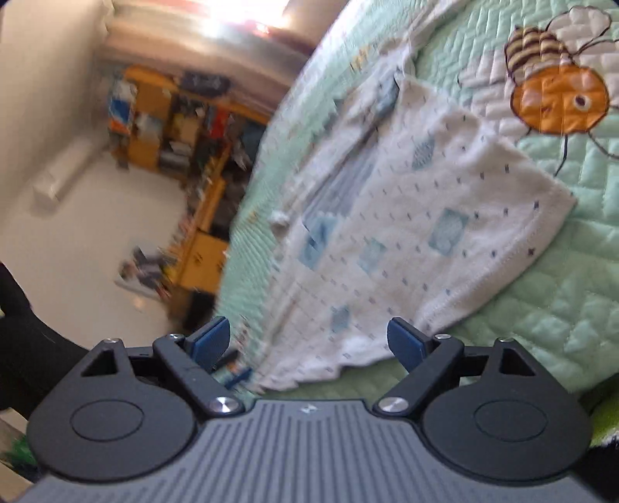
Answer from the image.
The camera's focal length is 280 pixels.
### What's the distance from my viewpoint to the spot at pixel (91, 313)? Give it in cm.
161.6 centimetres

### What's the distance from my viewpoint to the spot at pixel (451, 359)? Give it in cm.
7.4 centimetres

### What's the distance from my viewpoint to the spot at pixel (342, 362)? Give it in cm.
21.4 centimetres

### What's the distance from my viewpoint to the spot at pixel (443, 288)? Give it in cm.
15.4 centimetres

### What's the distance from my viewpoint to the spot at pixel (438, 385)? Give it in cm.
6.6 centimetres

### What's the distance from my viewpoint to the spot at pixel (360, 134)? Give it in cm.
33.1 centimetres

